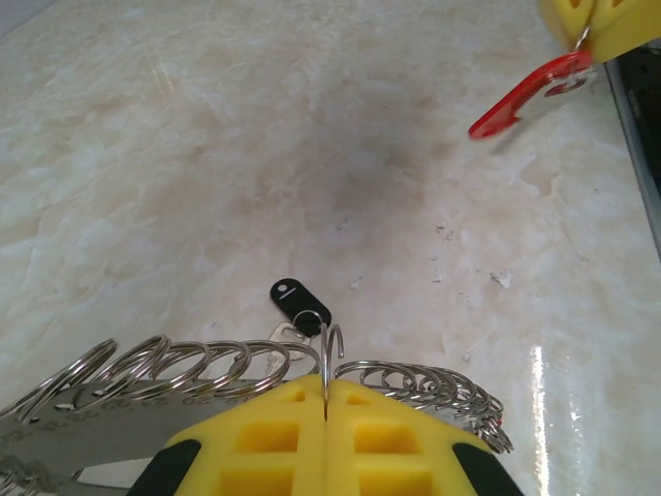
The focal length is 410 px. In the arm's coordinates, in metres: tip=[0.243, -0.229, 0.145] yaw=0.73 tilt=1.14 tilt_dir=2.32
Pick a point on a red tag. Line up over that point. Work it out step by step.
Red tag: at (570, 66)
Where the gripper would land: (336, 493)
Error right in the picture ≈ 0.077 m
Error up in the picture ≈ 0.091 m
Picture right, in the arm's axes = (cos(yaw), sin(yaw)) = (cos(0.73), sin(0.73)) = (0.745, 0.667)
Picture up, in the arm's axes = (-sin(yaw), cos(yaw)) = (-0.667, 0.745)
Move = error right · picture right + error up · picture up = 0.077 · (0.745, 0.667) + 0.091 · (-0.667, 0.745) = (-0.003, 0.119) m
Target = tip + move = (0.243, -0.229) + (-0.003, 0.119) = (0.240, -0.110) m
Length of the move = √((-0.003)² + 0.119²) = 0.119 m
Lined up before the move (within 0.02 m)? 0.119 ≥ 0.02, so no
